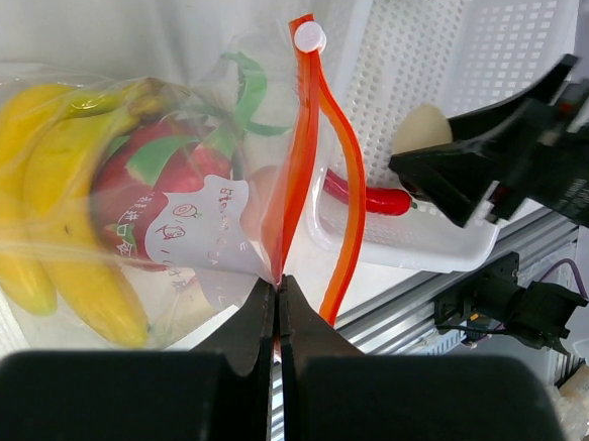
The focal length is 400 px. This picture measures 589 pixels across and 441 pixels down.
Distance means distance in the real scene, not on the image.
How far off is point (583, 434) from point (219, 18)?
40.59 inches

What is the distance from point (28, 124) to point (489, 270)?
62.3 cm

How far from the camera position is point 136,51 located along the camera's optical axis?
30.4cm

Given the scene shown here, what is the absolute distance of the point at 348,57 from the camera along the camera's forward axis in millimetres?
285

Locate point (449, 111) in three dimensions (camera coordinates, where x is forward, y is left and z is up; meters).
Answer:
(0.485, -0.188, 0.133)

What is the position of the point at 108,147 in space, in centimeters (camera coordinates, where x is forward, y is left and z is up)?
(25.4, 12.1, 4.7)

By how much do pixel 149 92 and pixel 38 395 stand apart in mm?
299

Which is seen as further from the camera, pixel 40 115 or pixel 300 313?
pixel 40 115

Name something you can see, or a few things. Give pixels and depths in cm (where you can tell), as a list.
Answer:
- zipper (304, 157)
- zip-top bag (204, 239)
- yellow banana (42, 209): 24.9 cm
- pink-red dragon fruit (127, 202)

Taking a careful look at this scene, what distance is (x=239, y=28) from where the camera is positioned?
0.342 metres

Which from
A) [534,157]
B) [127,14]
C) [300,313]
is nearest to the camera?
[300,313]

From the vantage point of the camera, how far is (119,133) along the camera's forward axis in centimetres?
26.2

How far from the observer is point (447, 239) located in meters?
0.450

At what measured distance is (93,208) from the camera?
25.3 centimetres

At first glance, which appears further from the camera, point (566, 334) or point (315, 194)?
point (566, 334)

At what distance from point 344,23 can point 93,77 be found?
0.192 metres

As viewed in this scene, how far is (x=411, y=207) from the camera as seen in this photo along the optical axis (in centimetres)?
48.9

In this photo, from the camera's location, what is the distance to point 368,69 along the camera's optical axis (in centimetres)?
41.8
